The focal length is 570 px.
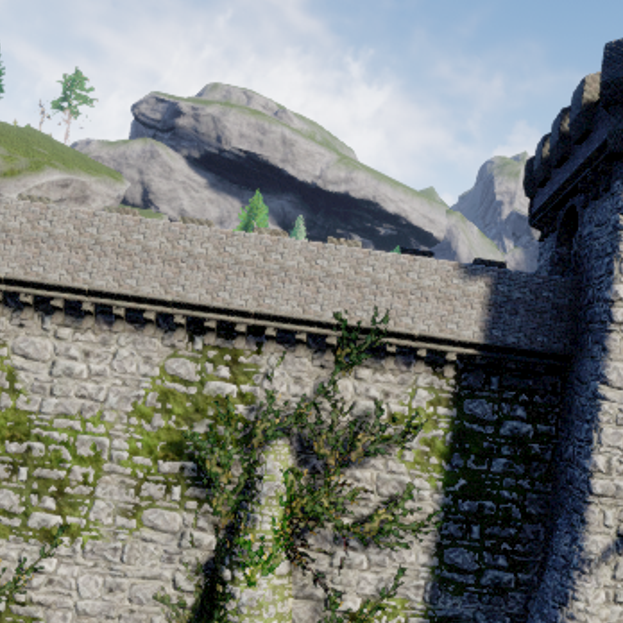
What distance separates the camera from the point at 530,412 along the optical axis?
18.2 meters

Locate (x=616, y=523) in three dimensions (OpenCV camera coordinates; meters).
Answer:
(8.64, 6.05, 14.78)

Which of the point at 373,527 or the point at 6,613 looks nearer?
the point at 373,527

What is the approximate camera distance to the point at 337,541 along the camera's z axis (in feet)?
61.9

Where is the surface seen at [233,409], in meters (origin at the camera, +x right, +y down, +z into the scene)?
(-2.41, 3.26, 19.54)

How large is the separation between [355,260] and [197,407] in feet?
23.5

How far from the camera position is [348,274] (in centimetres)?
1897

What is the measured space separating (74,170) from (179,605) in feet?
186

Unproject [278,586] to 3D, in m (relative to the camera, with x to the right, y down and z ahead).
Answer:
(-0.96, 8.83, 18.49)

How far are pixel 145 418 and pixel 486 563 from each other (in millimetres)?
12286

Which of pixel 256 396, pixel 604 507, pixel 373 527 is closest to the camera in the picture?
pixel 604 507

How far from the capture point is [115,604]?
65.1 feet

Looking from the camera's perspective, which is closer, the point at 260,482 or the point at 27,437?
the point at 260,482

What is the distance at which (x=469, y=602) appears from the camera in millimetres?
18050

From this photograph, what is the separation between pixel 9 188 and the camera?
59418 millimetres

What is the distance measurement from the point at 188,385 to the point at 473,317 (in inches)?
382

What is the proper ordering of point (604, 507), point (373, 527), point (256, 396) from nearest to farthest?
point (604, 507) → point (373, 527) → point (256, 396)

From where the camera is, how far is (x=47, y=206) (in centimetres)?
2062

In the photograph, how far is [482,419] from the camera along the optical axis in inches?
726

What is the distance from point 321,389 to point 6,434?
10.4 m

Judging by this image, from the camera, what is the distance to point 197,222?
24.4 m

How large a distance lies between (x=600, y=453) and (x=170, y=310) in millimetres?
14100

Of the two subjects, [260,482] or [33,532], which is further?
[33,532]
